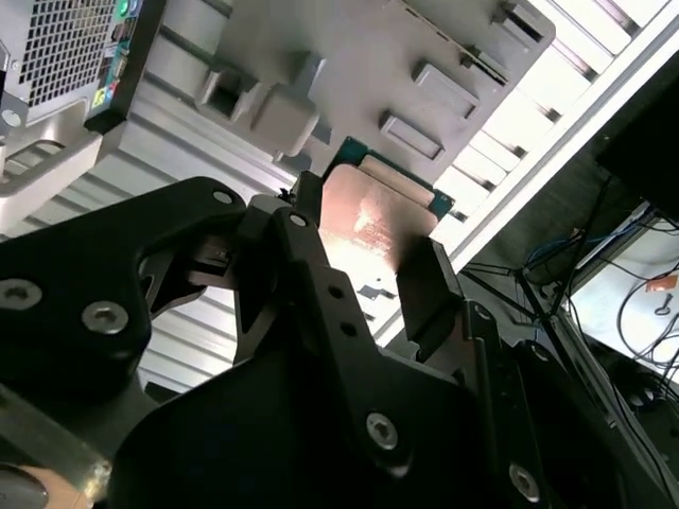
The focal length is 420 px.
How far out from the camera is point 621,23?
0.320m

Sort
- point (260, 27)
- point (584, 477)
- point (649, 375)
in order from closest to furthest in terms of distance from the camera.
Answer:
point (584, 477) < point (260, 27) < point (649, 375)

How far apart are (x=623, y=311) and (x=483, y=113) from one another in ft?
4.483

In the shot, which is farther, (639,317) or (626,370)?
(626,370)

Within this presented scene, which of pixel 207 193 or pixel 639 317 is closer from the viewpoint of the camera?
pixel 207 193

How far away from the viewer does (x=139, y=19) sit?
12.15 inches

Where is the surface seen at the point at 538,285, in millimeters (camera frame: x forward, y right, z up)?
(1464, 701, -116)

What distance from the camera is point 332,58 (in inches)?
13.10

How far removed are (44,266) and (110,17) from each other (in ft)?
0.903

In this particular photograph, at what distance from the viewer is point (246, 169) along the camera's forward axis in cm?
39.3

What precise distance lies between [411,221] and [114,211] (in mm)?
95

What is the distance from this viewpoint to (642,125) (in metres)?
1.135

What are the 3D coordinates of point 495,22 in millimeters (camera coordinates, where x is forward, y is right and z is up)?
(311, 118, 171)

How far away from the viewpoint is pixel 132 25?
30.6 centimetres

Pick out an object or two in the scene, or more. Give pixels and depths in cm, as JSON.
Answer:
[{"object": "cpu", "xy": [371, 217], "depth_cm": 14.6}]

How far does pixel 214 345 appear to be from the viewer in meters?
0.523

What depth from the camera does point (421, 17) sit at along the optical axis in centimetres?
30.0

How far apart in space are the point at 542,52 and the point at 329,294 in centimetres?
33.3
